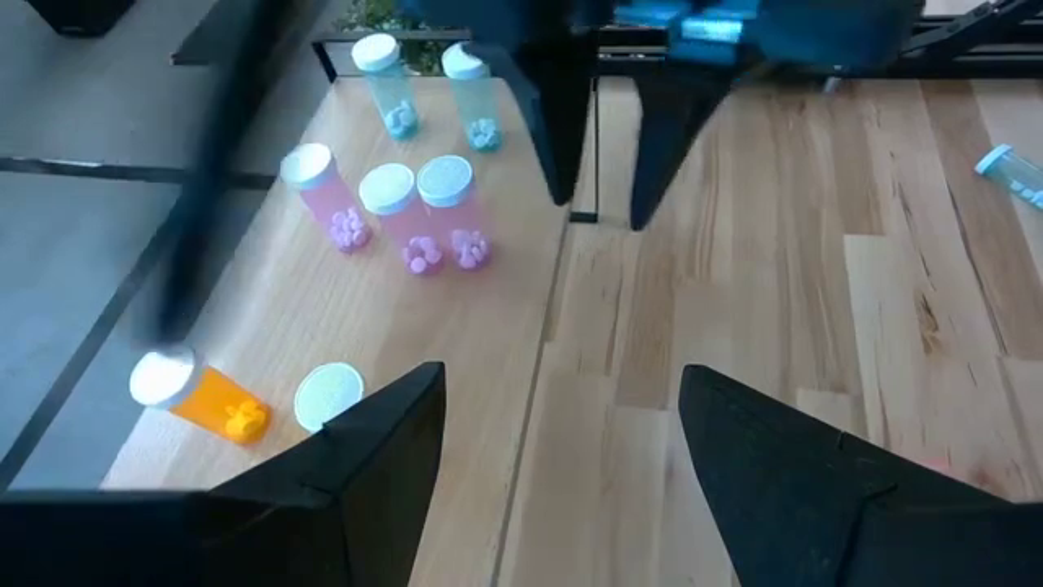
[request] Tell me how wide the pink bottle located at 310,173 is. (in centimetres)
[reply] 2.3 centimetres
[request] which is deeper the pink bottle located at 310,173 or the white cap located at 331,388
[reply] the pink bottle
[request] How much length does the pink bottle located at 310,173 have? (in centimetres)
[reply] 6.2 centimetres
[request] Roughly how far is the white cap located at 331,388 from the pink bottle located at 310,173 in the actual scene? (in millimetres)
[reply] 122 millimetres
